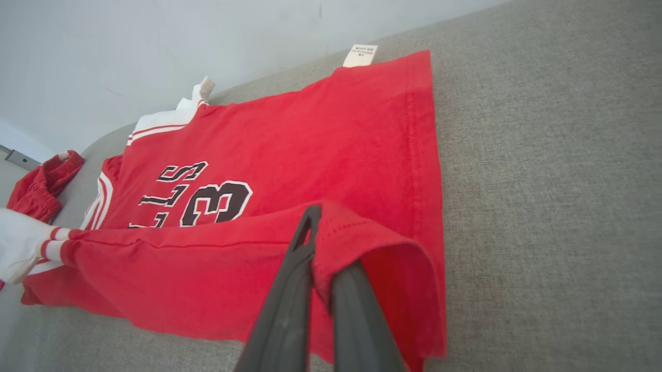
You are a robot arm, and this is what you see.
Q1. Say the depth of the spot at (566, 196). Give it in m. Digits only.
A1. 0.127

Q2. From the camera's viewpoint, is the spot at (165, 315) closer in than the spot at (150, 207)? Return a boolean.
A2. true

Q3. Estimate how far from the lens the spot at (496, 141) is. Give it in m. Digits only.
A3. 0.156

Q4. From the camera's point of view, which is nearer: the spot at (612, 171) or the spot at (108, 218)?
A4. spot at (612, 171)

Q5. what is distance of the spot at (456, 342) to the camera
Give it in m. Digits only.
A5. 0.116

Q6. So how far is the spot at (456, 342) from the spot at (496, 141) (m)? Digits only.
A6. 0.117

